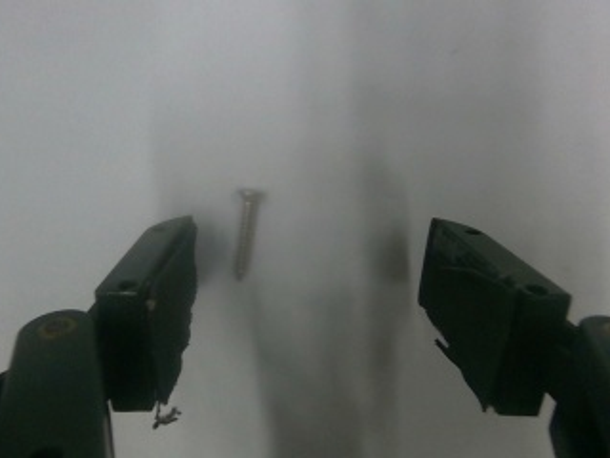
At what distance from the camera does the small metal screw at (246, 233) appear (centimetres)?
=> 11.1 cm
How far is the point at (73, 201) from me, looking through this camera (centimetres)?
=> 10.5 cm
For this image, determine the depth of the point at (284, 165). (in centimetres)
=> 11.0 cm
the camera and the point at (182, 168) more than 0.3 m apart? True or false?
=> False
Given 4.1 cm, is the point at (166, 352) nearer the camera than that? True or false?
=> False
